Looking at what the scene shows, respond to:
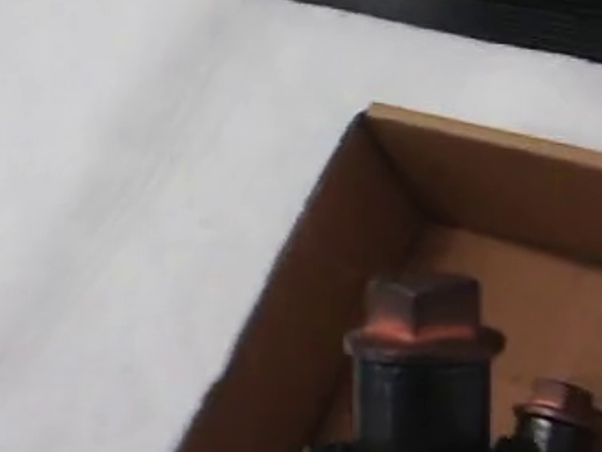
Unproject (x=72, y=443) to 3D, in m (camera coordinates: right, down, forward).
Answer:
(-0.064, 0.062, 0.264)

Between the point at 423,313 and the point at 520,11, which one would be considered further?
the point at 520,11

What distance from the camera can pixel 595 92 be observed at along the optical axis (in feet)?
0.784

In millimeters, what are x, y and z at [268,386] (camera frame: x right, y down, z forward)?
(-7, 36, 202)

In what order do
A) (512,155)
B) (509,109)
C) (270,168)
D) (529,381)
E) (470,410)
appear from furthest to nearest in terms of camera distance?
(270,168), (509,109), (529,381), (512,155), (470,410)

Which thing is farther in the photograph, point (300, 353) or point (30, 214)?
point (30, 214)

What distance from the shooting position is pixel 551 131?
0.786 feet

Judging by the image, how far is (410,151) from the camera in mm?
208

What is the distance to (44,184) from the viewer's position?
0.328m

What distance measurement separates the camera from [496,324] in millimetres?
218

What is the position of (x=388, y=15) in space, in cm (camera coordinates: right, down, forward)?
(2.8, -6.8, 29.2)

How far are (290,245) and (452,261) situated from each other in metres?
0.054

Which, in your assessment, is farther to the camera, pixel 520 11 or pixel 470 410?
pixel 520 11

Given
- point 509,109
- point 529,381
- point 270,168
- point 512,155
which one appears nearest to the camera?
point 512,155

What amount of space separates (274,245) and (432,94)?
6.5cm

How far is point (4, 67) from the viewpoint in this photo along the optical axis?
0.377m

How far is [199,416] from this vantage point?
7.44 inches

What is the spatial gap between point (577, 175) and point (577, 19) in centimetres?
9.4

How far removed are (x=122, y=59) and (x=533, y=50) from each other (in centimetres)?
16.0

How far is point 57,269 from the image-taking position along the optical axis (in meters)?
0.303

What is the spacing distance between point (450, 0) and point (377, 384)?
0.662 ft

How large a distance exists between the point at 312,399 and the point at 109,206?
122mm

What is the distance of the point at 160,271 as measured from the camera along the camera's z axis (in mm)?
281
